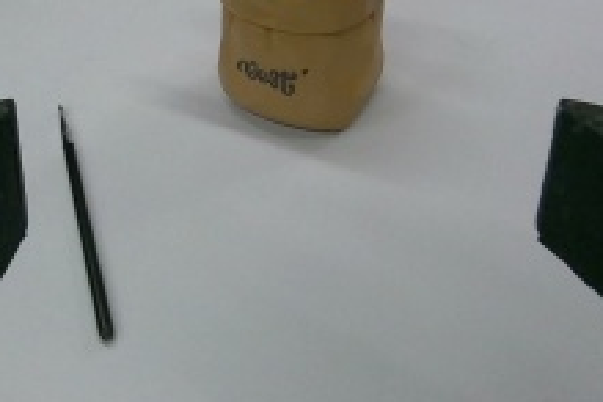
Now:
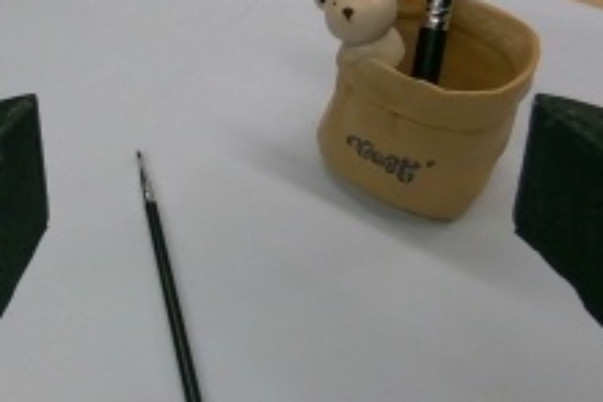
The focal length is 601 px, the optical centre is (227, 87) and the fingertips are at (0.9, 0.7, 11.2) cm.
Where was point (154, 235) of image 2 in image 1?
[71, 170]
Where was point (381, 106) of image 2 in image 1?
[255, 23]
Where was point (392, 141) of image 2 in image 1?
[270, 56]
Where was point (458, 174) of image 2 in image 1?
[333, 80]
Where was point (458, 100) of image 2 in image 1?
[314, 4]
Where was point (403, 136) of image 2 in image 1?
[278, 48]
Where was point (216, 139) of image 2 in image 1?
[130, 90]
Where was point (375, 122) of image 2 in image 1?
[254, 41]
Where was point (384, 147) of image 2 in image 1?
[265, 63]
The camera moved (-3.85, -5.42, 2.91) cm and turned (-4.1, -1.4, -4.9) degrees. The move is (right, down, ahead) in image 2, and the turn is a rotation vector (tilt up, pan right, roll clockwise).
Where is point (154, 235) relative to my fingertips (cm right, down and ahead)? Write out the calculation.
Match in image 1: (71, 170)
Lens distortion: small
With the camera's turn undone = (71, 170) rotated by (4.1, 1.4, 4.9) degrees = (83, 113)
Shift in y = 113 − 235 = -122 px
Pixels from centre = 113 − 87 = 26 px
Depth = (focal length × move down − pixels from centre × move ahead) ÷ shift = (601 × (-5.42) − 26 × 2.91) ÷ (-122) = (-3257.42 − 75.66) ÷ (-122) = -3333.08 ÷ (-122) = 27.3 cm
Right of the camera = (x − centre x) × depth ÷ focal length = (154 − 227) × 27.3 ÷ 601 = -3.3 cm
Down from the camera = (y − centre y) × depth ÷ focal length = (235 − 87) × 27.3 ÷ 601 = 6.7 cm
Offset = (right, down, depth) − fingertips = (-3.3, 6.7, 27.3) − (0.9, 0.7, 11.2) = (-4.2, 6.0, 16.1) cm
If I closed now, would that point be between the fingertips? no
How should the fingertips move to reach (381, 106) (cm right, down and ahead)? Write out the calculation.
Match in image 1: (255, 23)
Lens distortion: small
With the camera's turn undone = (255, 23) rotated by (4.1, 1.4, 4.9) degrees = (277, -18)
Shift in y = -18 − 106 = -124 px
Pixels from centre = -18 − 87 = -105 px
Depth = (focal length × move down − pixels from centre × move ahead) ÷ shift = (601 × (-5.42) − (-105) × 2.91) ÷ (-124) = (-3257.42 − (-305.55)) ÷ (-124) = -2951.87 ÷ (-124) = 23.8 cm
Right of the camera = (x − centre x) × depth ÷ focal length = (381 − 227) × 23.8 ÷ 601 = 6.1 cm
Down from the camera = (y − centre y) × depth ÷ focal length = (106 − 87) × 23.8 ÷ 601 = 0.8 cm
Offset = (right, down, depth) − fingertips = (6.1, 0.8, 23.8) − (0.9, 0.7, 11.2) = (5.2, 0.1, 12.6) cm
If I closed now, would that point be between the fingertips? no
